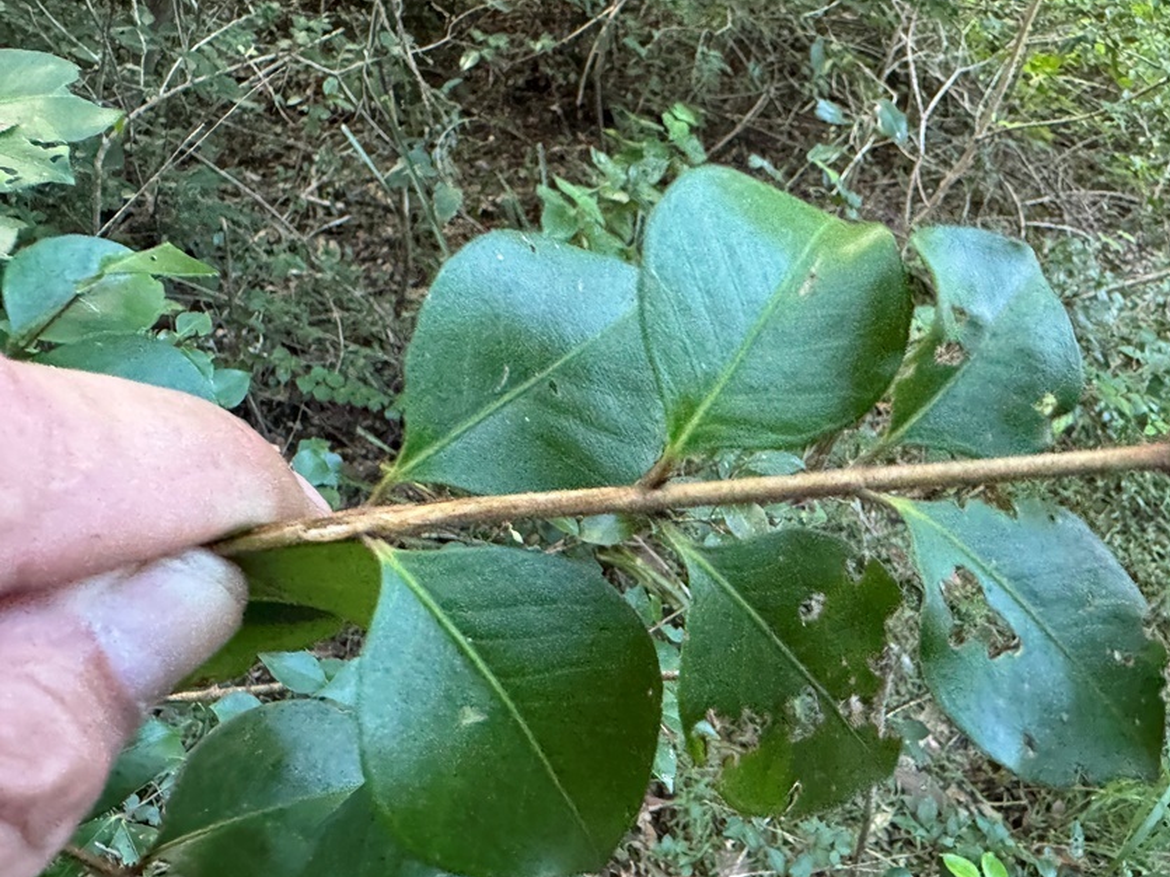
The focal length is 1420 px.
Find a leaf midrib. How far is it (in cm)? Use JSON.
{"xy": [496, 691], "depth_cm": 14.5}
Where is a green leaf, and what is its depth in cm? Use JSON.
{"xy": [505, 710], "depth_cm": 14.5}
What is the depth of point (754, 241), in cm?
16.2
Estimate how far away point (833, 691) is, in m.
0.158
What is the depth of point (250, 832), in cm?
17.8
